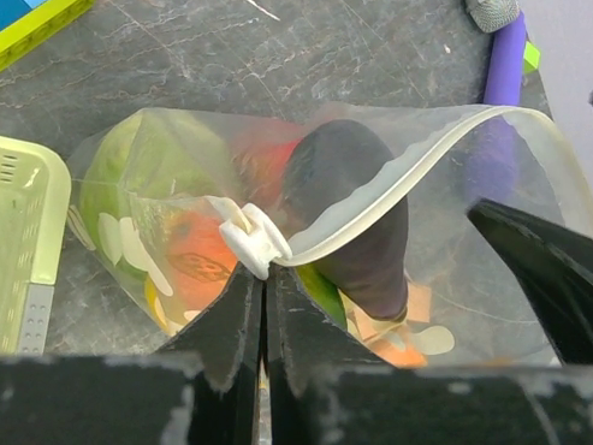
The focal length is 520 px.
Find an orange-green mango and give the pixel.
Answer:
(197, 256)

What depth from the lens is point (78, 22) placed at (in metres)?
0.339

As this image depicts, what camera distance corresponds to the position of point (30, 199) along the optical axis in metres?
0.287

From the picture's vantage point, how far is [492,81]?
53.5 centimetres

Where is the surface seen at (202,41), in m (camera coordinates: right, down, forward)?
(-0.072, -0.138, 0.387)

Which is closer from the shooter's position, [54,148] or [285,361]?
[285,361]

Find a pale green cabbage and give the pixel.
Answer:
(146, 165)

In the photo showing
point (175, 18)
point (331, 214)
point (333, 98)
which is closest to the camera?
point (331, 214)

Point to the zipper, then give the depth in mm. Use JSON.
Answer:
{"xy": [398, 177], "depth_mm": 144}

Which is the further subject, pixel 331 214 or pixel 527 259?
pixel 527 259

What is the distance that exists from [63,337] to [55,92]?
15.6 cm

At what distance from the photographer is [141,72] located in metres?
0.359

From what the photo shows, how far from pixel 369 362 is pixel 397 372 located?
0.141 ft

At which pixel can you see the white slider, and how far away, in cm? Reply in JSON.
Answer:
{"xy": [251, 241], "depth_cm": 12.4}

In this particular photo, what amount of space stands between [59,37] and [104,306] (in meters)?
0.179

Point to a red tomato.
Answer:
[272, 160]

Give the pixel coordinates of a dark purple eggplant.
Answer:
(375,259)

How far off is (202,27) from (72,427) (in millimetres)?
397

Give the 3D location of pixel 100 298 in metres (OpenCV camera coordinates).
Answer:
(-0.125, 0.049, 0.328)

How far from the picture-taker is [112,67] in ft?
1.141

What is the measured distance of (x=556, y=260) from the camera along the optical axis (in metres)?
0.161

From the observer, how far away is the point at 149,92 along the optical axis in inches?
14.17

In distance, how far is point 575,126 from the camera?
0.636 m
